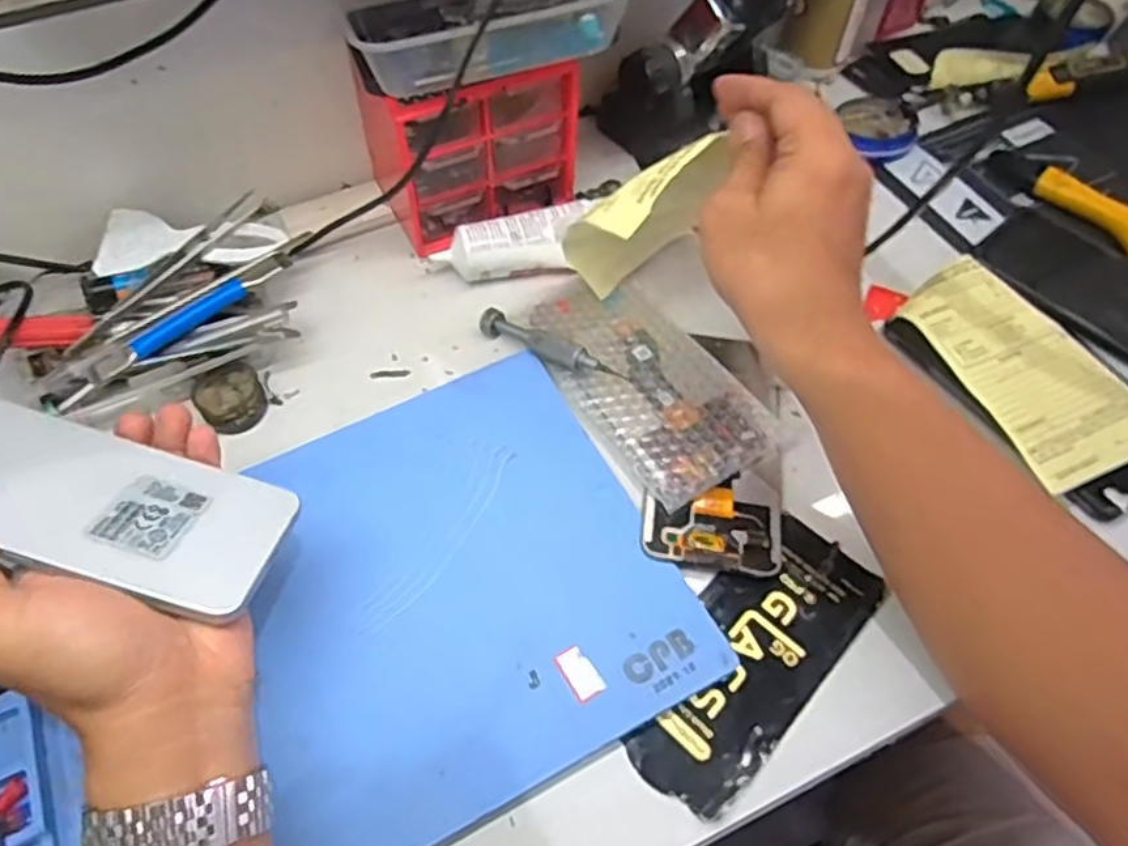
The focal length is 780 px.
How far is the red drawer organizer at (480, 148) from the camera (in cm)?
54.2
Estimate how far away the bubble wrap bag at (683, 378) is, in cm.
48.0
